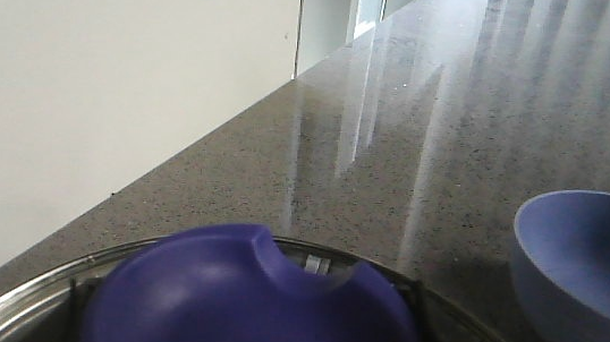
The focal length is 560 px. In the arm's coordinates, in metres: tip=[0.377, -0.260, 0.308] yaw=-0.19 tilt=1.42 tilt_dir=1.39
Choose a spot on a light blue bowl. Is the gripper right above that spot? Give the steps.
Light blue bowl: pixel (562, 248)
Spot straight below the gripper: (250, 322)
Offset right in the picture ≈ 0.217 m
Offset up in the picture ≈ 0.227 m
Picture right, in the arm's axes = (cos(yaw), sin(yaw)) = (cos(-0.19), sin(-0.19)) = (0.982, -0.189)
Picture up, in the arm's axes = (-sin(yaw), cos(yaw)) = (0.189, 0.982)
Move = offset right × picture right + offset up × picture up = 0.217 × (0.982, -0.189) + 0.227 × (0.189, 0.982) = (0.256, 0.182) m
Target = tip + move = (0.377, -0.260) + (0.256, 0.182) = (0.633, -0.078) m
Distance to move = √(0.256² + 0.182²) = 0.314 m
Lined up (within 0.02 m)? 0.314 ≥ 0.02, so no
